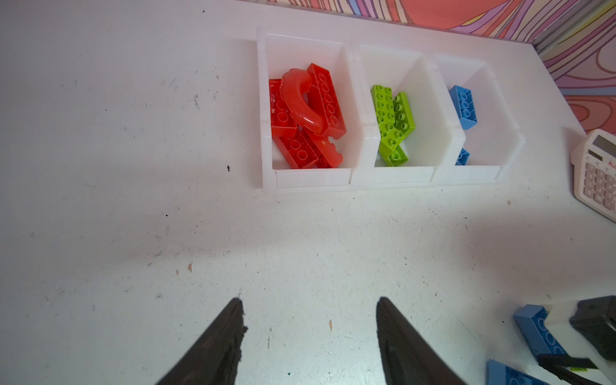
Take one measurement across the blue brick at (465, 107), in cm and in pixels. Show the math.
Actual size: about 7.3 cm
Edge pixels: (457, 85), (473, 126)
Size in pixels = sqrt((473 - 457)^2 + (126 - 85)^2) = 44 px
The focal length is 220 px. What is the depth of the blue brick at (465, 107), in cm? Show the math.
Distance from the camera = focal length * actual size / size in pixels = 220 * 7.3 / 44 = 36.5 cm
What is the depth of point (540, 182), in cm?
39.8
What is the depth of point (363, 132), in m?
0.24
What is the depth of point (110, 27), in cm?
30.3
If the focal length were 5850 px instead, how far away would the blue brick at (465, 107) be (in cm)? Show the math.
Distance from the camera = focal length * actual size / size in pixels = 5850 * 7.3 / 44 = 970.6 cm
